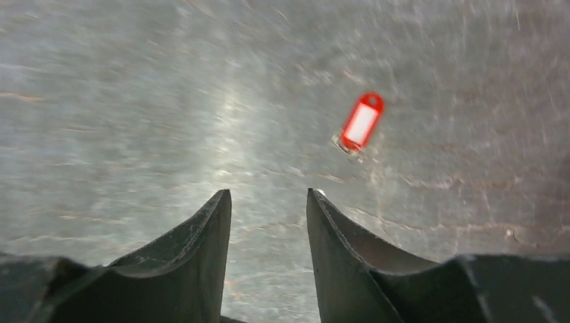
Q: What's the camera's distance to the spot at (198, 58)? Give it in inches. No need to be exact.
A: ~11 in
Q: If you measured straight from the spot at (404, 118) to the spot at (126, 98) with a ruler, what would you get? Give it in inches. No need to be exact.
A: ~10 in
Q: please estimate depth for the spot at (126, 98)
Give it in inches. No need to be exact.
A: ~12 in
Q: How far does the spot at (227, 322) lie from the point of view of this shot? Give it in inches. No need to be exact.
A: ~13 in
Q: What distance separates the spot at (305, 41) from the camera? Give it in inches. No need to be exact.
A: ~10 in
